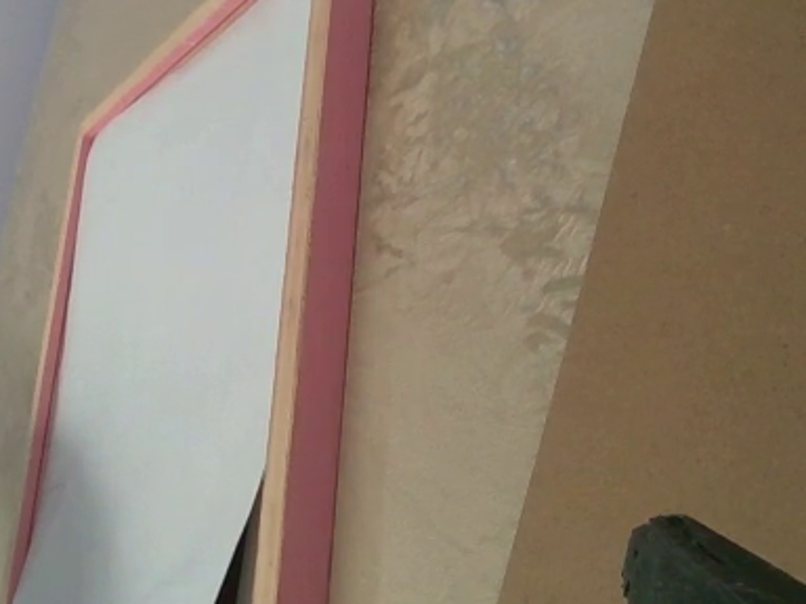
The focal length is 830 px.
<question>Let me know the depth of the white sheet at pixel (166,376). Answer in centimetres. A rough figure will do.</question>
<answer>41 cm from the camera.</answer>
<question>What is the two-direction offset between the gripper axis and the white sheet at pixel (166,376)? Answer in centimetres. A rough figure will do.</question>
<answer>You'd move 6 cm to the left and 15 cm down.</answer>
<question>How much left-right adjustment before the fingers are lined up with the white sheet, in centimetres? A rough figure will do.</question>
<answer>Approximately 6 cm to the left.</answer>
